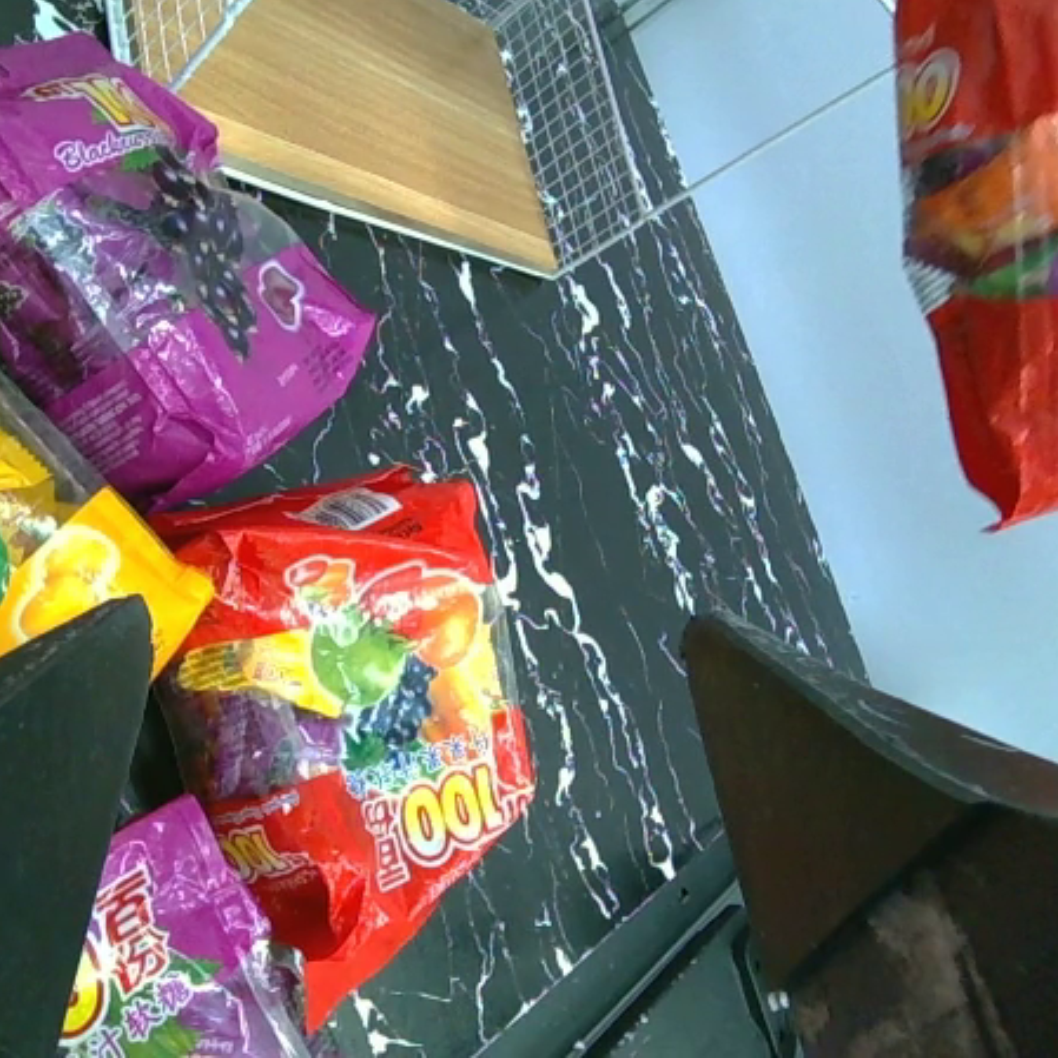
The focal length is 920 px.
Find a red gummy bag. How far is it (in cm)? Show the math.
Location: (345, 717)
Endpoints: (300, 491), (392, 955)
Span in the image = √((392 − 300)² + (955 − 491)²) = 473 px
Physical span ≈ 16.2 cm
Distance from the camera = focal length × physical span ÷ span in the image = 920 × 16.2 ÷ 473 = 31.5 cm
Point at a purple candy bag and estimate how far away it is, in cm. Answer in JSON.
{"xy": [177, 976], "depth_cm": 25.3}
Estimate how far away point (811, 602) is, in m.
0.750
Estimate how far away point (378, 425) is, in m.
0.449
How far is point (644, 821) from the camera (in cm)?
50.1
